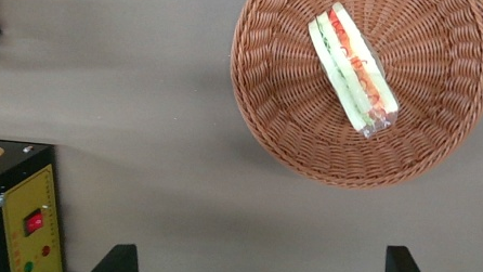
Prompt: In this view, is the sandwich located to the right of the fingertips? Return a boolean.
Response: true

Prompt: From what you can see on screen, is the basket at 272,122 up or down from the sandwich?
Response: down

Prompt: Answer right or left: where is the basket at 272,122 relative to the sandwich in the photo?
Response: left

